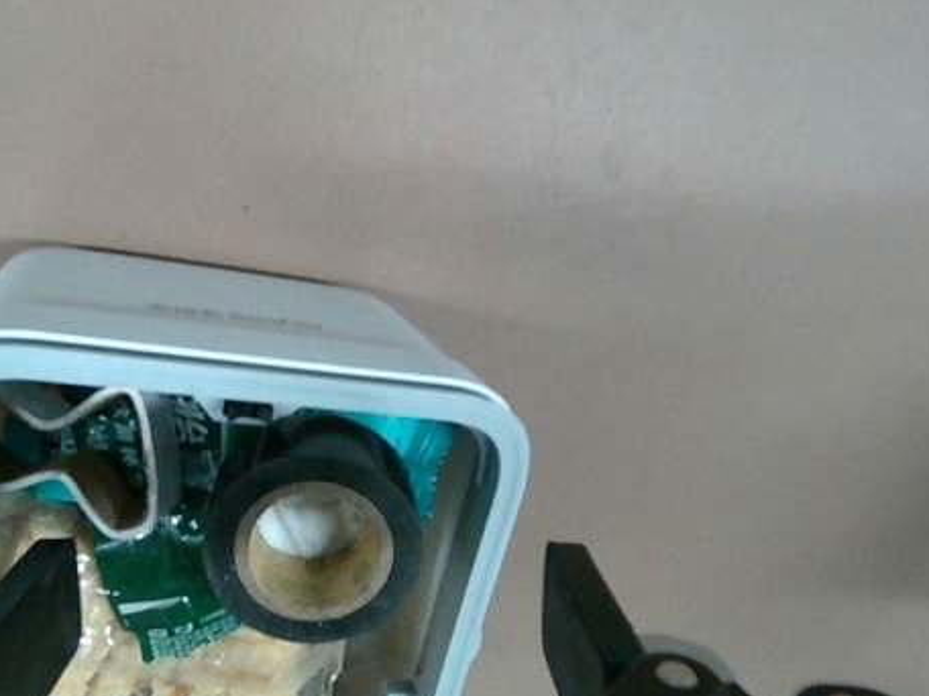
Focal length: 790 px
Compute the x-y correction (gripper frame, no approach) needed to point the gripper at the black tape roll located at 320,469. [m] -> Right by 0.001 m, up by 0.021 m.
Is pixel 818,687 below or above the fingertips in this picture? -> Below.
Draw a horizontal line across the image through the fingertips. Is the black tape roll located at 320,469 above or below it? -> Above.
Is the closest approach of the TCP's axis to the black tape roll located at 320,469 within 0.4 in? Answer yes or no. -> No.
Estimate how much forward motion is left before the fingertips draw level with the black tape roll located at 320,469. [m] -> Roughly 0.019 m.
